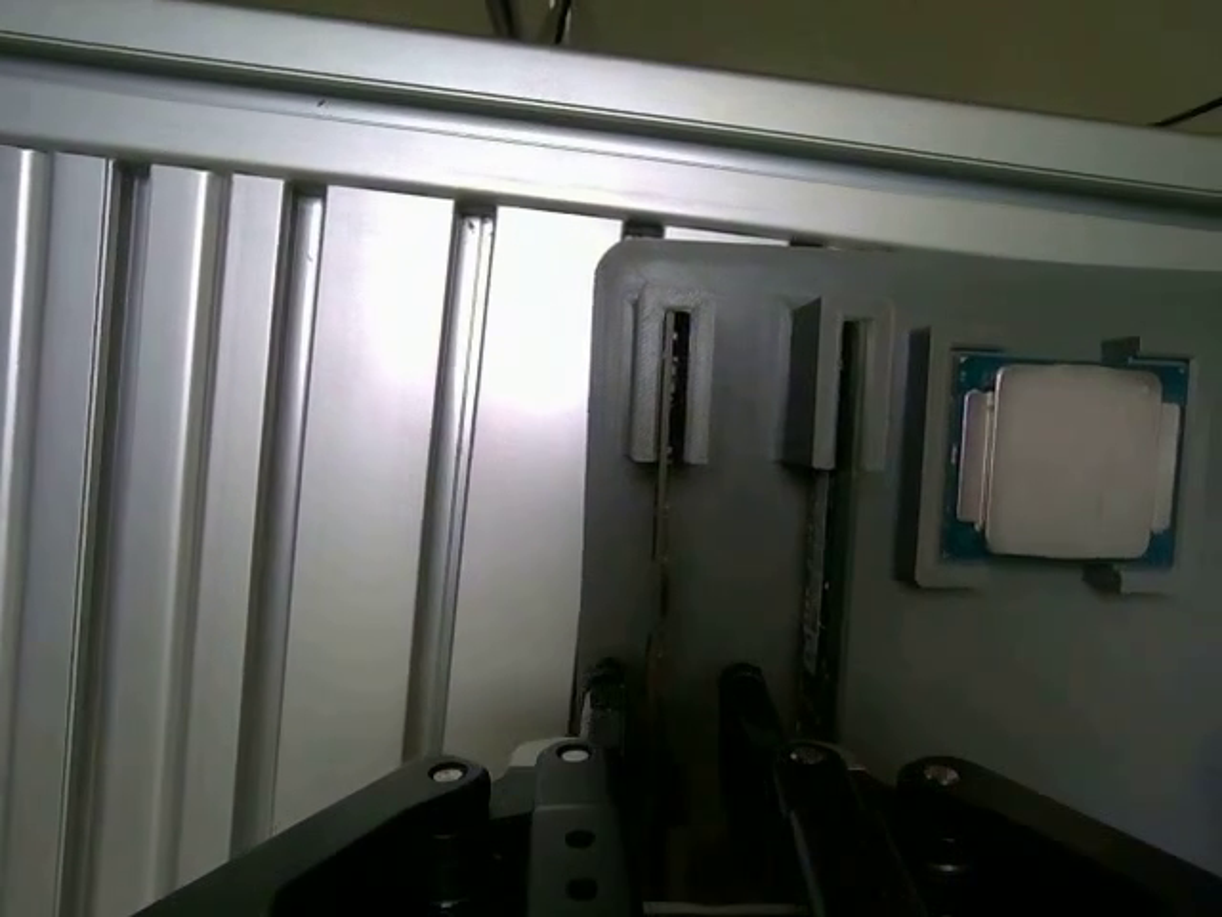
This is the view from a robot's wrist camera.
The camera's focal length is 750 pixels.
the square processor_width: 5 cm
